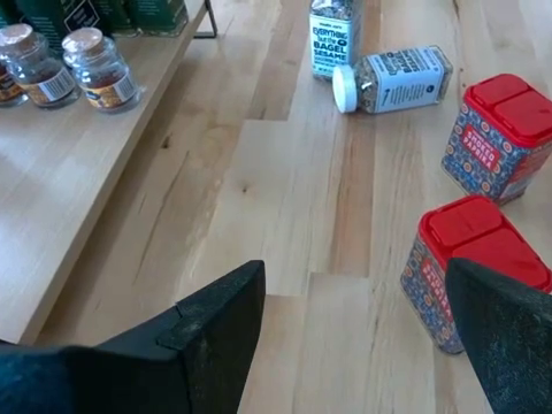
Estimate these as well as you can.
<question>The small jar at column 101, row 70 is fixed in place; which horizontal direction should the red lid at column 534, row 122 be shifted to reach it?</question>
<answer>left</answer>
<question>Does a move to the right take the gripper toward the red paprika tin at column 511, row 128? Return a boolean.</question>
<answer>true</answer>
